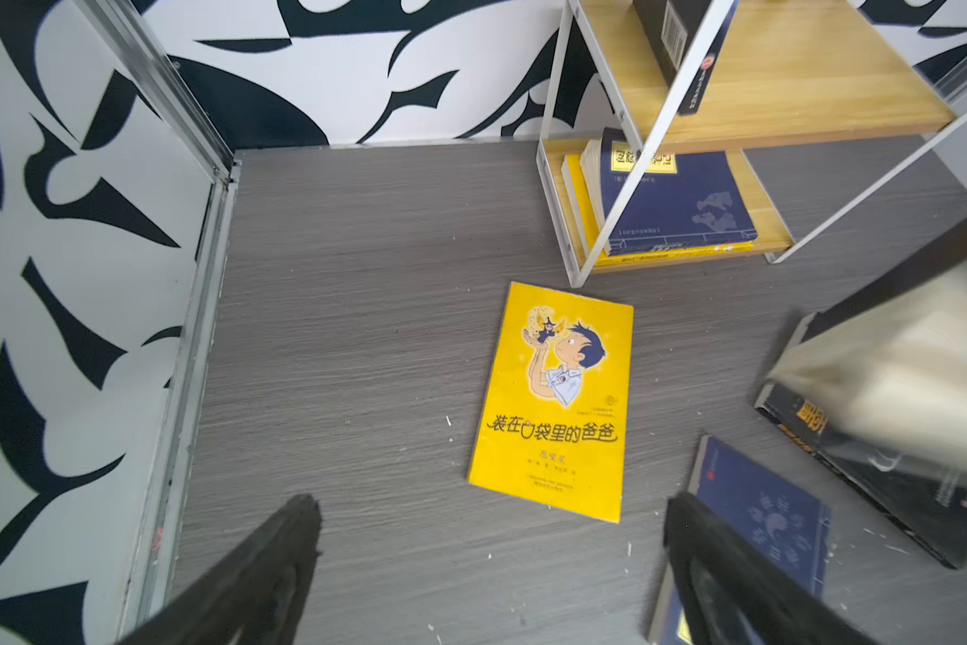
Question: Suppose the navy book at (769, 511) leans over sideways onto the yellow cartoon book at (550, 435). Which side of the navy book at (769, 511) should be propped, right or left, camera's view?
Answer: Left

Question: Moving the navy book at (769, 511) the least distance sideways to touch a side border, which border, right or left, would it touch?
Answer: Right

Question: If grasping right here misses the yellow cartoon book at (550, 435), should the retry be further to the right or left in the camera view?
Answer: Right

